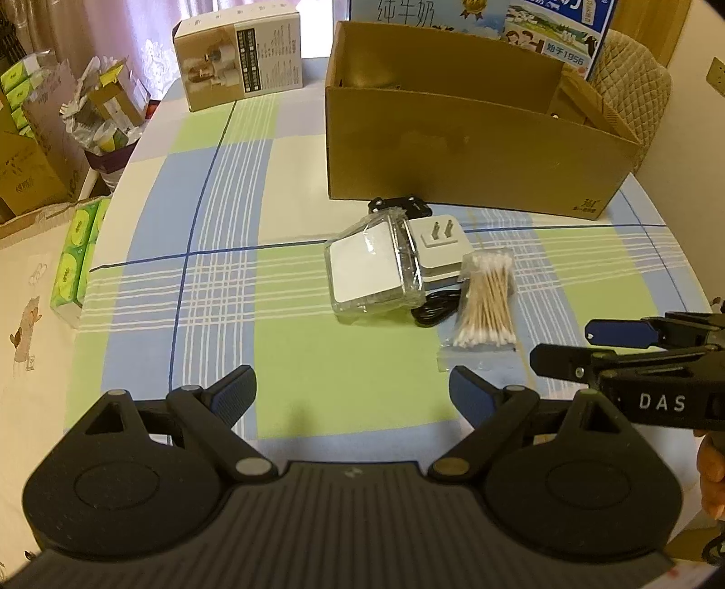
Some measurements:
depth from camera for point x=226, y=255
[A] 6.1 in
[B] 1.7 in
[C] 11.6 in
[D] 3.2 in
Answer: [C] 11.6 in
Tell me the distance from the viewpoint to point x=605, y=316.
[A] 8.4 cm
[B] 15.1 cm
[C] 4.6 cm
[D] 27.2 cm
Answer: [D] 27.2 cm
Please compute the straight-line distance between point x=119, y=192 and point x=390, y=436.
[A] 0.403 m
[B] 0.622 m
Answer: [A] 0.403 m
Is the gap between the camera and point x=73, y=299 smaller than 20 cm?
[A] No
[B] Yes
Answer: [A] No
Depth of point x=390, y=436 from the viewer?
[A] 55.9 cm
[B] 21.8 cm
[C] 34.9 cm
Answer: [B] 21.8 cm
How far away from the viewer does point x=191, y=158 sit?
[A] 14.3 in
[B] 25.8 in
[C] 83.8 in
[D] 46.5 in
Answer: [A] 14.3 in
